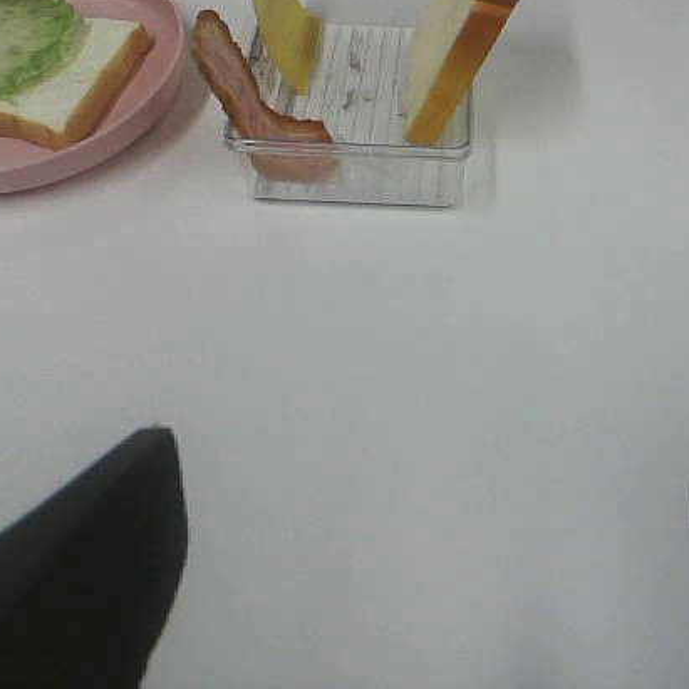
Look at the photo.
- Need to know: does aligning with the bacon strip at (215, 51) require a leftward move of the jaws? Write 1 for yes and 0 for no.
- 1
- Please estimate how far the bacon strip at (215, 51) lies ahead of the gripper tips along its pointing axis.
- ~13.6 inches
